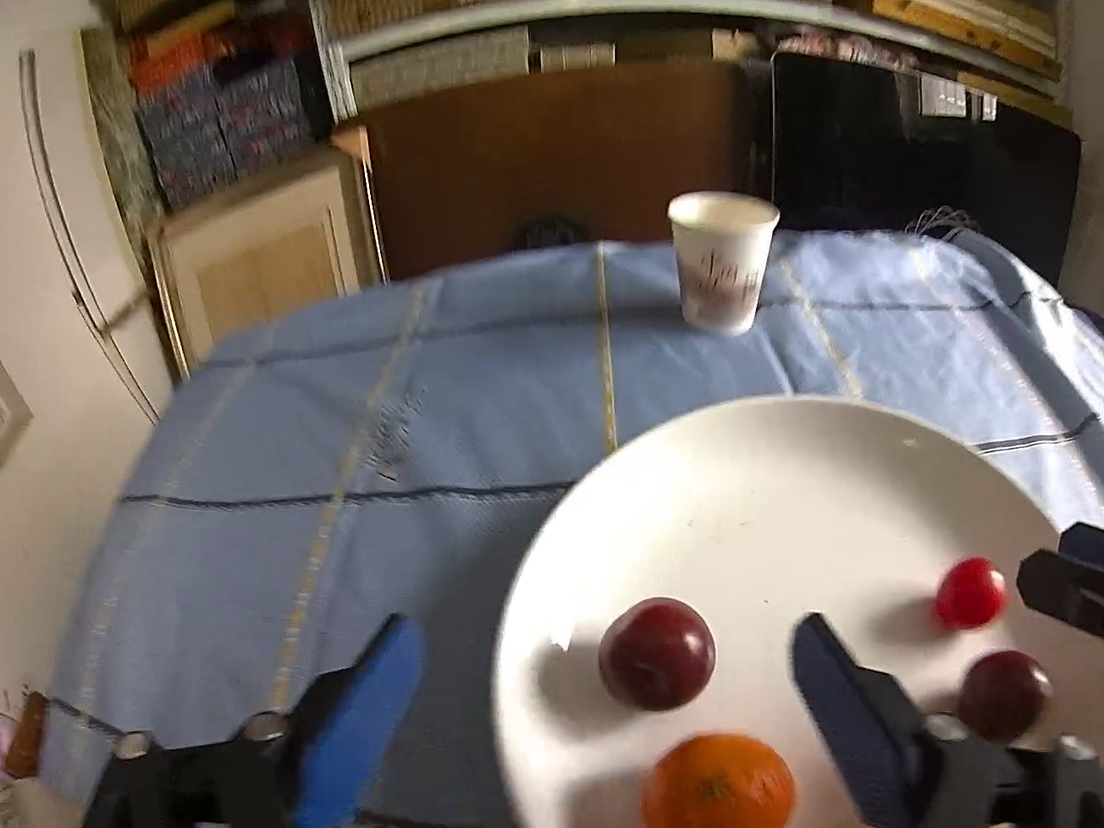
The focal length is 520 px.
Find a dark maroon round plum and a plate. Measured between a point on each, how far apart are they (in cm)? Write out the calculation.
Dark maroon round plum: at (656, 657), depth: about 15.8 cm
Plate: at (760, 511), depth: about 23.5 cm
Gap in the image plane: about 7.0 cm
Depth gap = 23.5 - 15.8 = 7.7 cm
Total distance = sqrt(gap in the image plane^2 + depth gap^2) = sqrt(7.0^2 + 7.7^2) = 10.4 cm
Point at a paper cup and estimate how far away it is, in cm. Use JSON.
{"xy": [722, 233], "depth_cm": 29.0}
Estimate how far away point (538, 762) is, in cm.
14.9
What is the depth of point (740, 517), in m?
0.23
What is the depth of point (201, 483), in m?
0.29
